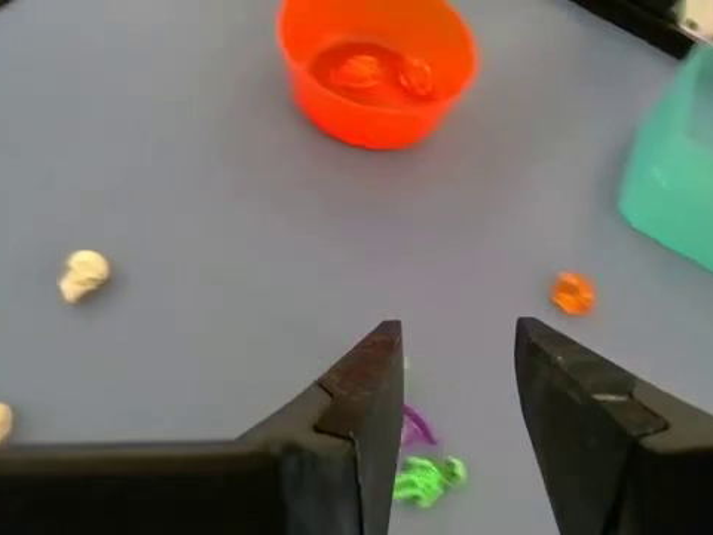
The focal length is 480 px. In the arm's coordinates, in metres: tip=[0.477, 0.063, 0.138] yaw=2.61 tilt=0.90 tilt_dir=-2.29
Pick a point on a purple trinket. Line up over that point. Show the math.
Purple trinket: at (416, 425)
Where the gripper would land: (365, 446)
Offset right in the picture ≈ 0.024 m
Offset up in the picture ≈ 0.009 m
Picture right, in the arm's axes = (cos(yaw), sin(yaw)) = (cos(2.61), sin(2.61)) = (-0.862, 0.507)
Picture up, in the arm's axes = (-sin(yaw), cos(yaw)) = (-0.507, -0.862)
Move = offset right × picture right + offset up × picture up = 0.024 × (-0.862, 0.507) + 0.009 × (-0.507, -0.862) = (-0.025, 0.004) m
Target = tip + move = (0.477, 0.063) + (-0.025, 0.004) = (0.452, 0.067) m
Length of the move = √((-0.025)² + 0.004²) = 0.025 m
Lined up before moving (within 0.02 m)? 0.025 ≥ 0.02, so no
